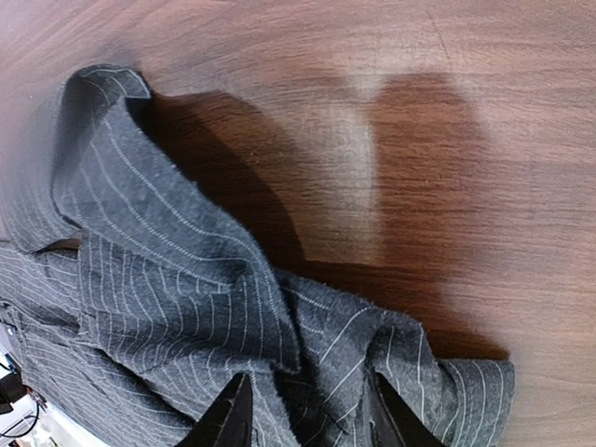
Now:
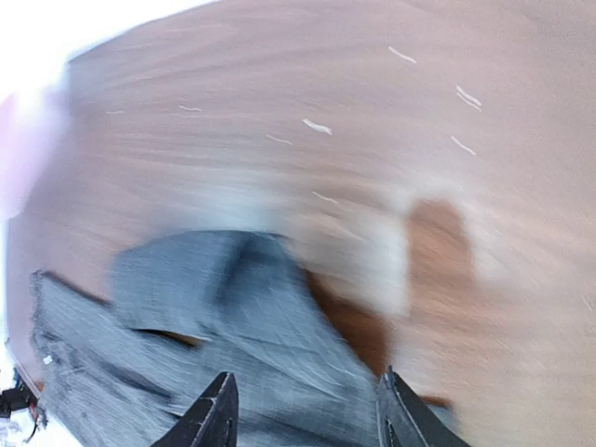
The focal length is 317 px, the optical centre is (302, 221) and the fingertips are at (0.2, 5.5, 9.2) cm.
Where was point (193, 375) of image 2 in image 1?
[84, 287]
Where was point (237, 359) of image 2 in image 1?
[107, 252]
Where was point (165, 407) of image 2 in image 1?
[81, 338]
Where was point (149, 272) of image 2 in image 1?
[7, 168]
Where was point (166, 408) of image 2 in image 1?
[80, 339]
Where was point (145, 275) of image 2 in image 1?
[6, 174]
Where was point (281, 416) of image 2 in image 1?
[173, 322]
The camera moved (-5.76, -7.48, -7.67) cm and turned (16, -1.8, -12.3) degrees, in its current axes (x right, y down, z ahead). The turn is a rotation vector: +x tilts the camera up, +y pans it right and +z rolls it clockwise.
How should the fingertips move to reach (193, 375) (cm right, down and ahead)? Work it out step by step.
Match in image 1: (84, 287)
Lens distortion: too large to triangulate
Depth ≈ 24.2 cm
Right of the camera ≈ -9.5 cm
Down from the camera ≈ 13.4 cm
From the fingertips = (right, down, depth) − fingertips = (-9.5, 13.4, 24.2) − (0.2, 5.5, 9.2) = (-9.7, 7.9, 15.0) cm
Between the fingers? no
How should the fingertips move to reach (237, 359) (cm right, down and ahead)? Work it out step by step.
Match in image 1: (107, 252)
Lens distortion: too large to triangulate
Depth ≈ 23.0 cm
Right of the camera ≈ -5.1 cm
Down from the camera ≈ 10.9 cm
From the fingertips = (right, down, depth) − fingertips = (-5.1, 10.9, 23.0) − (0.2, 5.5, 9.2) = (-5.3, 5.4, 13.8) cm
Between the fingers? no
